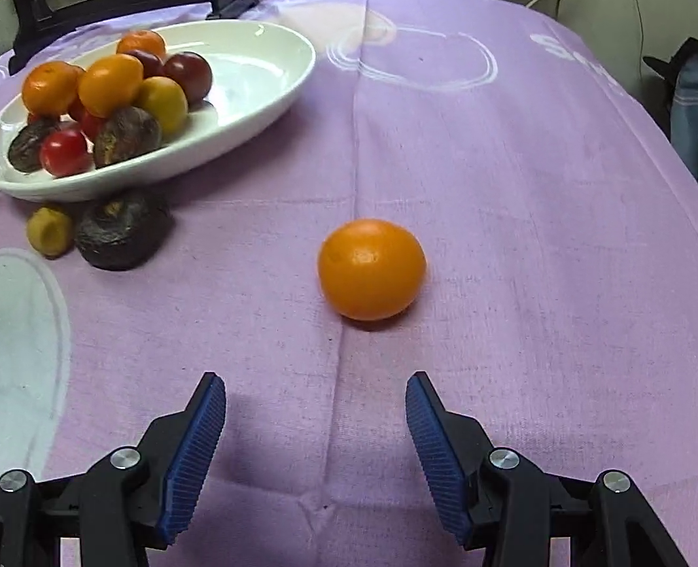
the orange at (x=371, y=267) distance from point (x=372, y=319) (inches) ... 0.8
point (x=73, y=158) to point (x=204, y=410) straight line (inches) ... 7.2
depth of the orange at (x=371, y=267) (inches) ... 5.2
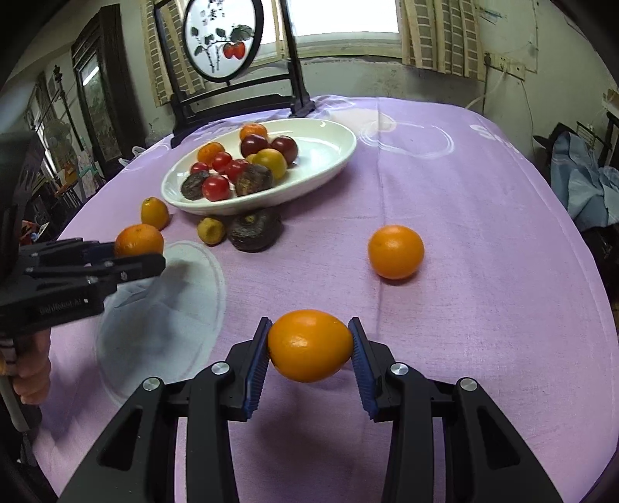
point (x=154, y=343) distance from the smooth yellow-orange fruit at (x=310, y=345) (inches) ... 5.4
point (x=404, y=137) to point (x=213, y=269) straight line (inches) ... 12.6
depth of the smooth yellow-orange fruit at (x=310, y=345) (inches) ... 3.7
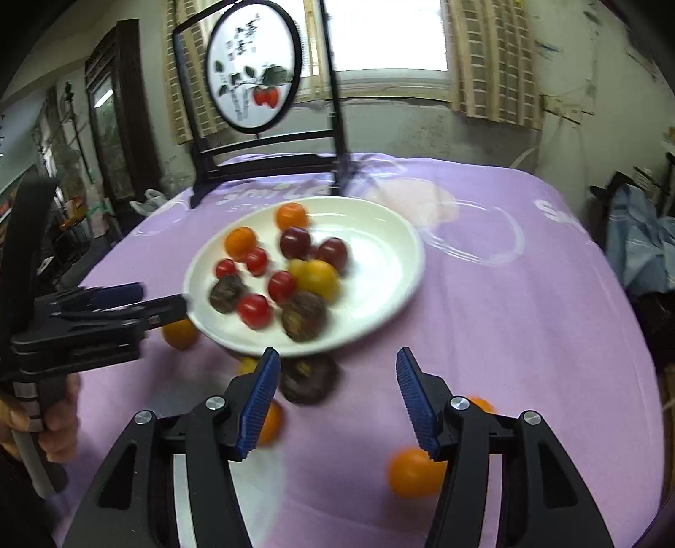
point (x=299, y=437) distance from the dark round fruit at (x=307, y=379) (inches) ... 1.8
point (x=162, y=291) to point (x=254, y=347) straight line (inches) ... 8.6
depth of the dark round fruit at (x=307, y=379) (inches) ... 7.0
